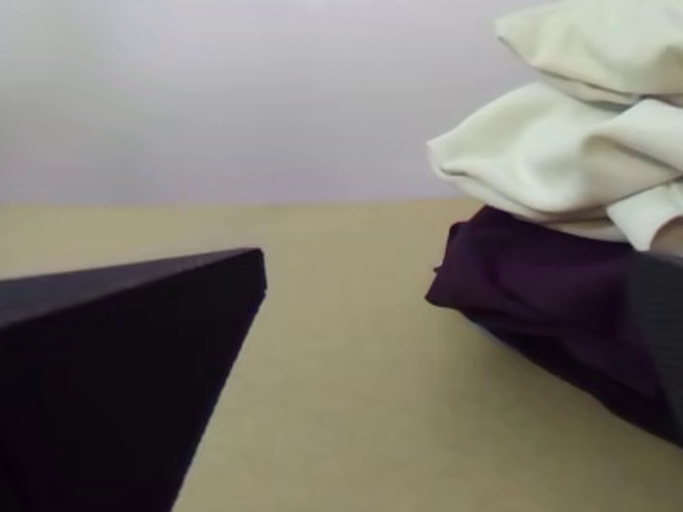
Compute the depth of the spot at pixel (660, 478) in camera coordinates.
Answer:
Roughly 210 millimeters.
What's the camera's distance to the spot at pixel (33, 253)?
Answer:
Its depth is about 651 millimeters.
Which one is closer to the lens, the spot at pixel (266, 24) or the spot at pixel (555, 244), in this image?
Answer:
The spot at pixel (555, 244) is nearer.
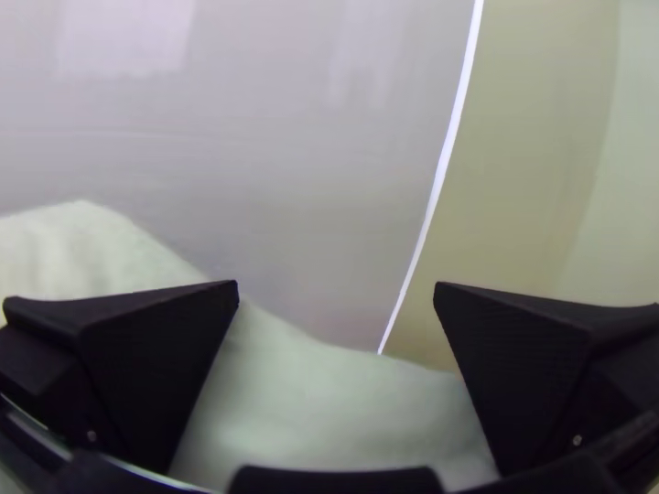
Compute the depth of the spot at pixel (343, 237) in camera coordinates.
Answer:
Roughly 535 millimeters.
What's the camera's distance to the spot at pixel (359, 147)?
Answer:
Its depth is about 466 millimeters.
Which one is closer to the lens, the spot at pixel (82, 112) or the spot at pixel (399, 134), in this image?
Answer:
The spot at pixel (82, 112) is nearer.
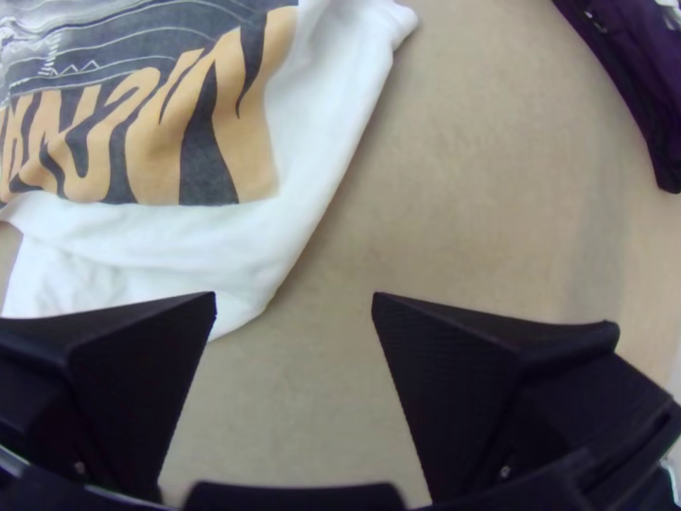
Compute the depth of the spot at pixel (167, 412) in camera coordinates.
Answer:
Roughly 73 millimeters.
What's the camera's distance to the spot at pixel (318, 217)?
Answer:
Its depth is about 166 millimeters.
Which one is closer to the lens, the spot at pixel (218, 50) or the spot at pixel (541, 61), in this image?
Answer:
The spot at pixel (218, 50) is nearer.
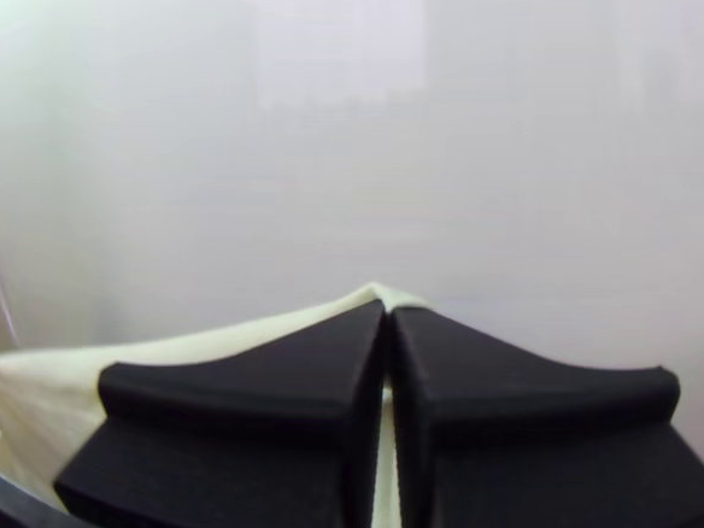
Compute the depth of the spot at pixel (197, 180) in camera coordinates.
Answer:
Roughly 544 millimeters.
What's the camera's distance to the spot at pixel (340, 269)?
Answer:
Its depth is about 542 millimeters.
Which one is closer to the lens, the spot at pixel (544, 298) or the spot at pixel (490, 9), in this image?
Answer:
The spot at pixel (490, 9) is nearer.
